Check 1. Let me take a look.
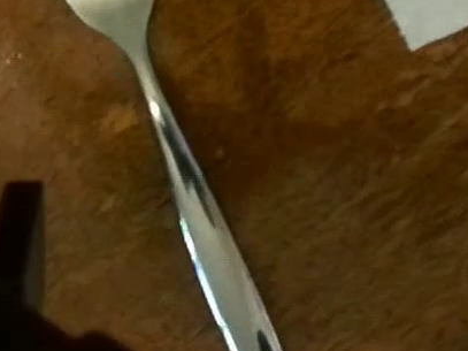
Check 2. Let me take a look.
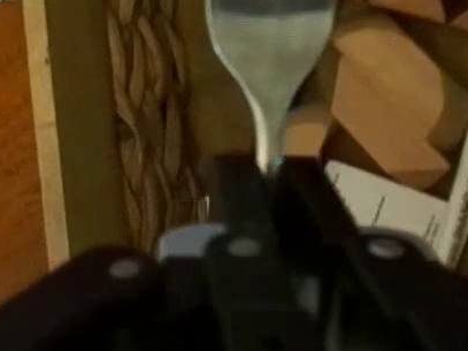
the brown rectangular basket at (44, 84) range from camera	0.32 meters.
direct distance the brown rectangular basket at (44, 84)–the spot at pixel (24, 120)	0.21 meters.
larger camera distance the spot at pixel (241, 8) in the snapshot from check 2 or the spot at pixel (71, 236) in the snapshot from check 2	The spot at pixel (71, 236) in the snapshot from check 2.
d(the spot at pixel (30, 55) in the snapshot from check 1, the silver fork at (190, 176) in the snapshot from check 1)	0.06 meters.
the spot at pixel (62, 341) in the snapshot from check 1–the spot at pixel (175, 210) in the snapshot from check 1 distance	0.14 meters.
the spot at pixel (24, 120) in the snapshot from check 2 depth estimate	0.52 meters.
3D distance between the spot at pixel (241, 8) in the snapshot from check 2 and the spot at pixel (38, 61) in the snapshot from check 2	0.17 meters.
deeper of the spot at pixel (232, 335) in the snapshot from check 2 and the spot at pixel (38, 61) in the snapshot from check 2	The spot at pixel (38, 61) in the snapshot from check 2.
